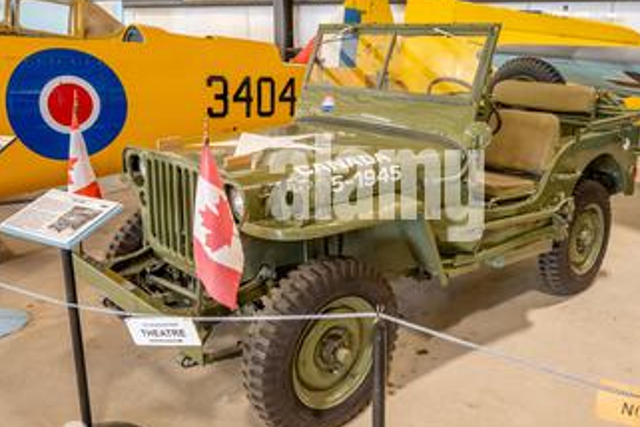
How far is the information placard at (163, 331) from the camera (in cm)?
235.0
